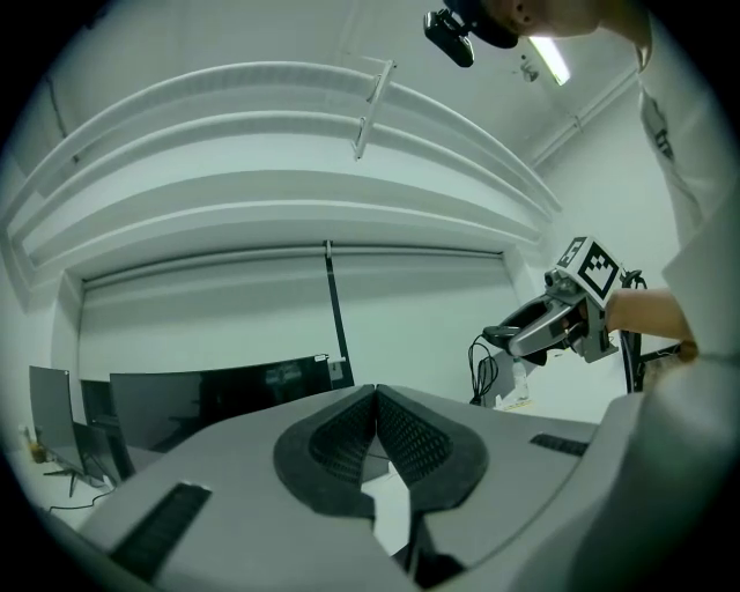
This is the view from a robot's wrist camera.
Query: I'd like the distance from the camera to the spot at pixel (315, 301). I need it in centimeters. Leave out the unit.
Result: 82.9
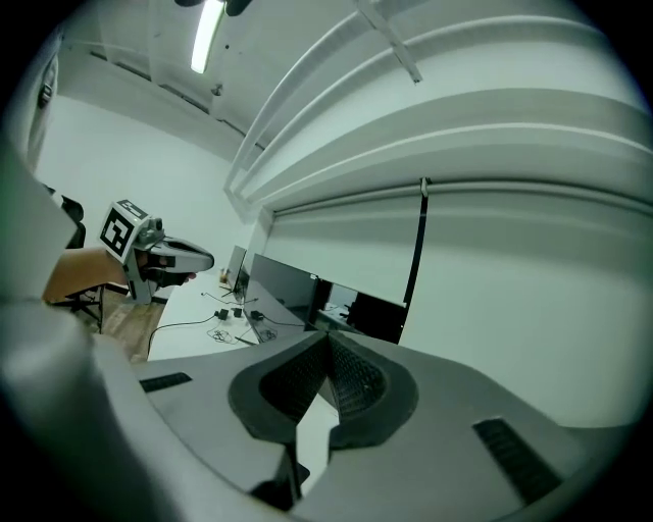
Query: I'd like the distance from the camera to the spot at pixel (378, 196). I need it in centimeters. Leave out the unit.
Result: 85.0
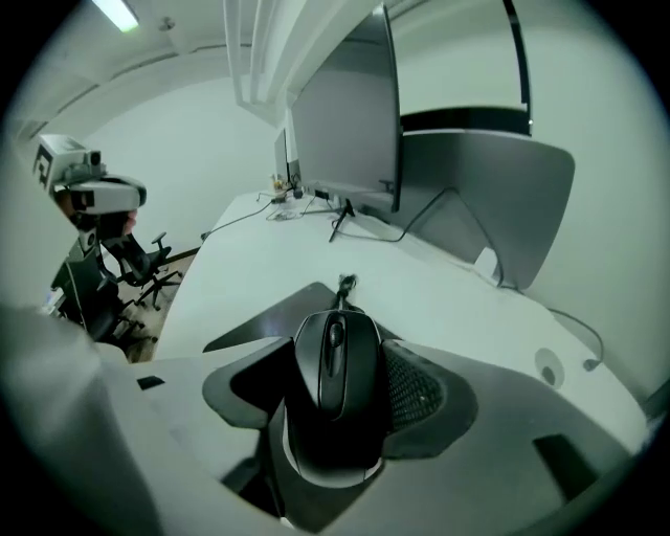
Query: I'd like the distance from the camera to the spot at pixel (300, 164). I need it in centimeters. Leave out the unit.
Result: 65.4
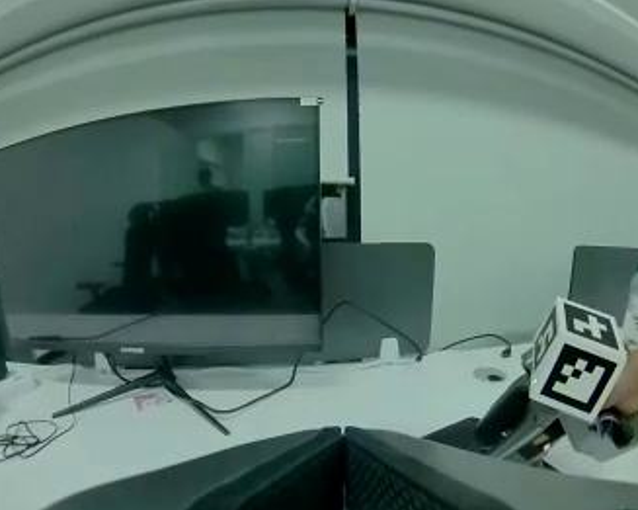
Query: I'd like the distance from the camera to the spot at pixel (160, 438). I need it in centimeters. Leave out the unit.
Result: 36.4
